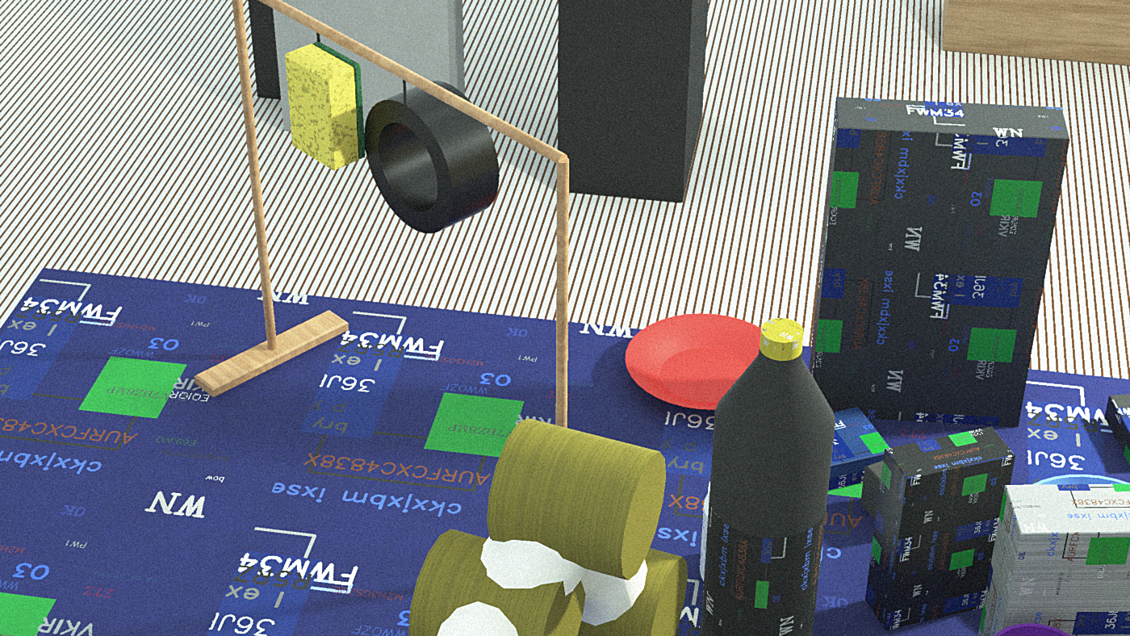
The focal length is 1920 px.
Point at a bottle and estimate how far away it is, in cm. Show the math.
Location: (767, 494)
Edges: (711, 474), (828, 482)
Span in pixels = √((828 − 711)² + (482 − 474)²) = 117 px
Actual span ≈ 8.5 cm
Depth = focal length × actual span / span in pixels = 1920 × 8.5 / 117 = 139.5 cm
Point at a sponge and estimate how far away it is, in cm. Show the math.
Location: (325, 105)
Edges: (321, 43), (331, 169)
Span in pixels = √((331 − 321)² + (169 − 43)²) = 126 px
Actual span ≈ 10.1 cm
Depth = focal length × actual span / span in pixels = 1920 × 10.1 / 126 = 153.9 cm
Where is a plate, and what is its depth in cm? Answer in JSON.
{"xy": [692, 357], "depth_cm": 184.8}
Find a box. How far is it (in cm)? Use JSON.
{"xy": [936, 526], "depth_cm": 150.1}
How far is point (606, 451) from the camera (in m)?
1.24
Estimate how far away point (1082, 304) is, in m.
3.10
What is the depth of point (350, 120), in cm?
155.4
